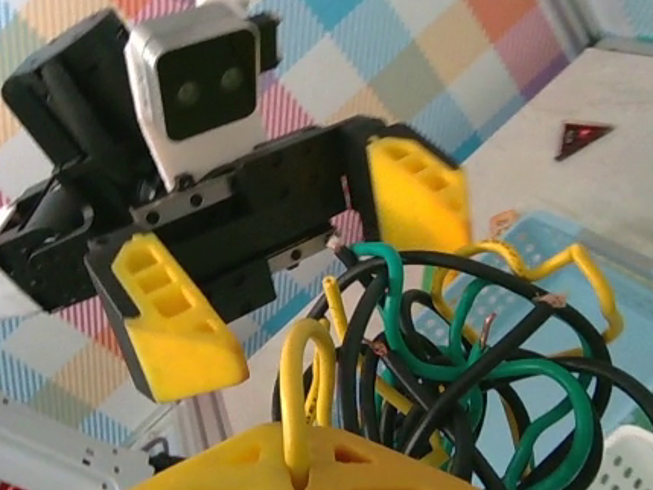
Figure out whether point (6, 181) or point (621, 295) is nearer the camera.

Point (621, 295).

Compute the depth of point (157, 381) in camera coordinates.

~18.9 centimetres.

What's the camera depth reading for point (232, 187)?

~25.5 centimetres.

